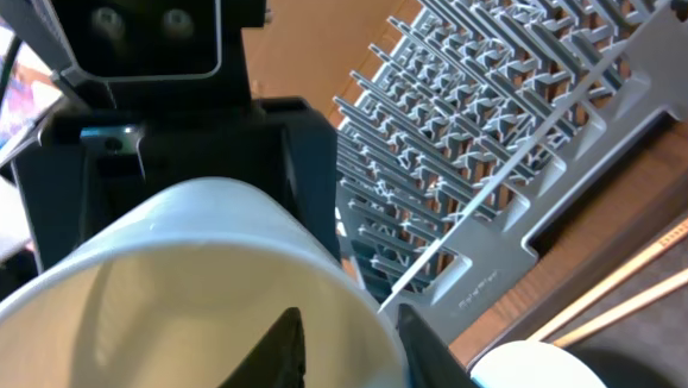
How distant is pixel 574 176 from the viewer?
30.8cm

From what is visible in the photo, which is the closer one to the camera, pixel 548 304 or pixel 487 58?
pixel 548 304

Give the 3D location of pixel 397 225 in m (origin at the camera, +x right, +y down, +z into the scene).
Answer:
(0.070, 0.042, 0.510)

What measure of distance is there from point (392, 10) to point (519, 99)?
17.86 inches

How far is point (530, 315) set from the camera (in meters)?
0.331

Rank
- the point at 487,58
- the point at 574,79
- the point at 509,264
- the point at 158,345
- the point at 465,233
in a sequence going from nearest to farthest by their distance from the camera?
1. the point at 158,345
2. the point at 465,233
3. the point at 509,264
4. the point at 574,79
5. the point at 487,58

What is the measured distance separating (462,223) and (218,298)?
0.238 m

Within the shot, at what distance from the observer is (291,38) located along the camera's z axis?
0.803m

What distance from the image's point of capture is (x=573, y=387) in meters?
0.256

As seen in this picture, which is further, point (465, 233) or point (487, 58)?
point (487, 58)

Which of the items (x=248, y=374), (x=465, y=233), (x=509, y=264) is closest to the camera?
(x=248, y=374)

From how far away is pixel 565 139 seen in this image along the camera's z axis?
0.294 m

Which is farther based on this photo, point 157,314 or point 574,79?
point 574,79

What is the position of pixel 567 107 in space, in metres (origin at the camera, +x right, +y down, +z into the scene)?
(0.159, -0.061, 0.275)

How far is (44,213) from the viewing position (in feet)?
0.366

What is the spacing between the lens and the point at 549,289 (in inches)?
12.87

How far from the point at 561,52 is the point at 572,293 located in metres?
0.248

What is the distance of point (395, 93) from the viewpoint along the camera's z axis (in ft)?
2.134

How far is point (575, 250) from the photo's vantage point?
0.325 meters

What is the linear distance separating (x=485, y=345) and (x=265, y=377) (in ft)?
1.124

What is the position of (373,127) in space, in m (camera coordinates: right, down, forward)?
(0.046, -0.103, 0.604)

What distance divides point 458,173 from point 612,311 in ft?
0.728

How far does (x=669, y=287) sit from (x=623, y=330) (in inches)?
1.67
